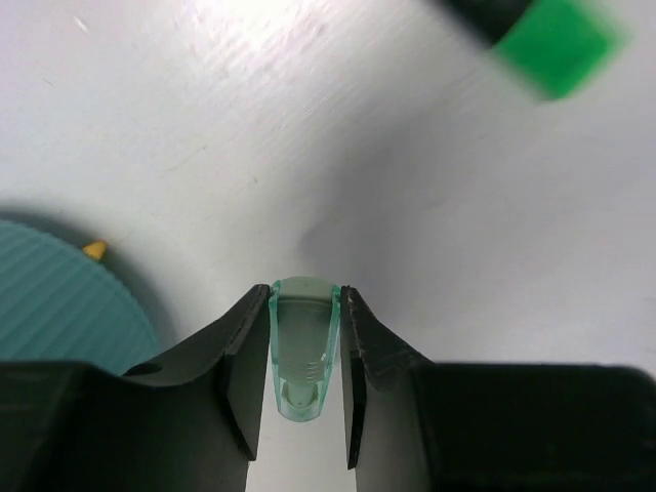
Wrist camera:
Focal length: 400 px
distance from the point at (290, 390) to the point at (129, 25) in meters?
0.151

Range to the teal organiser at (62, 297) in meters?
0.154

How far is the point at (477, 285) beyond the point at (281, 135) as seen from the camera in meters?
0.030

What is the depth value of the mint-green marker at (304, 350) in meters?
0.148

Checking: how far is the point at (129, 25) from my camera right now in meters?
0.146

